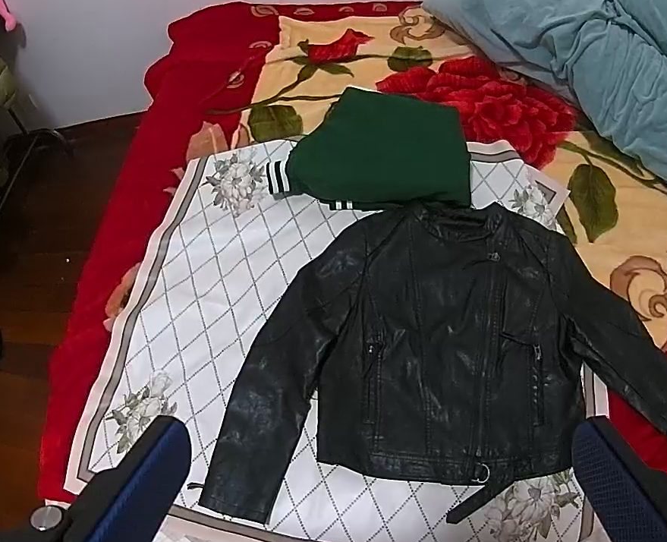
Input: Relative to the camera, is the spot at column 86, row 24 nearer than the spot at column 281, row 427? Reply YES or NO.
Output: NO
Input: I need to know: is the spot at column 113, row 29 over 100 centimetres from the camera? Reply YES or NO.
Output: YES
Input: Depth to the spot at column 430, row 486, please.
Output: 57.4 centimetres
Input: Tell me how far it is between the spot at column 86, row 24 and the spot at column 221, row 417.
Output: 156.3 centimetres
Input: In three-dimensional space, how far apart are the spot at column 113, row 29 and the spot at column 653, row 113?
Output: 172.8 centimetres
Input: The spot at column 31, row 493 nearer to the lens than the spot at column 653, row 113? Reply YES or NO.
Output: NO
Input: The spot at column 31, row 493 is how far from the spot at column 430, row 486?
Output: 123.0 centimetres
Input: Distance of the spot at column 221, row 417 from the lens?
Output: 67.2 centimetres
